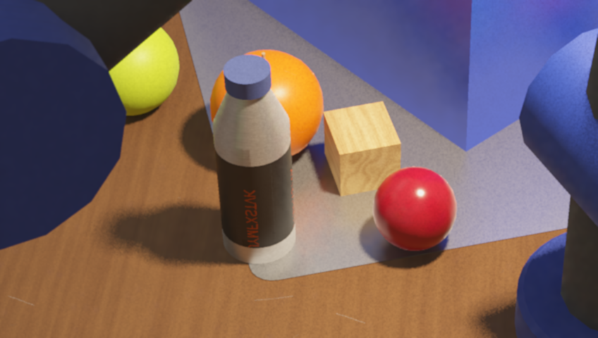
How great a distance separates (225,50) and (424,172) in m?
0.261

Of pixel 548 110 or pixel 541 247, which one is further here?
pixel 541 247

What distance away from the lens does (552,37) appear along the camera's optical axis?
1.215m

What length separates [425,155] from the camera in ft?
3.985

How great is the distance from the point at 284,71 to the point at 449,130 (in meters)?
0.134

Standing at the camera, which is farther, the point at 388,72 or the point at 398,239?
the point at 388,72

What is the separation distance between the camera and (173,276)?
113.4 centimetres

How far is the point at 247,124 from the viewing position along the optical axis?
1064mm

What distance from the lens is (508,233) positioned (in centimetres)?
115.2

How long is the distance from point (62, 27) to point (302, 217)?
0.557 m

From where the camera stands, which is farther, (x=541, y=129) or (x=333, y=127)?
(x=333, y=127)

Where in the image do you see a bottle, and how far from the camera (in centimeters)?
(254, 164), 107.8 centimeters

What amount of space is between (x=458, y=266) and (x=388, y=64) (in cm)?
18.8

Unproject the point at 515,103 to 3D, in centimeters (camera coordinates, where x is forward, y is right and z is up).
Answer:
(122.8, 15.9, 4.8)

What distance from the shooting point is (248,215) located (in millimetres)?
1109

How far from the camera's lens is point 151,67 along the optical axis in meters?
1.220

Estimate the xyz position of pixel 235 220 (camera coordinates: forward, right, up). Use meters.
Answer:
(1.117, -0.043, -0.034)

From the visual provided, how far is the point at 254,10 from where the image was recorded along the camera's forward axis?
135.4cm

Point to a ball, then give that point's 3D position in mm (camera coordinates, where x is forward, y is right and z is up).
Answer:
(415, 208), at (1104, 76, -26)
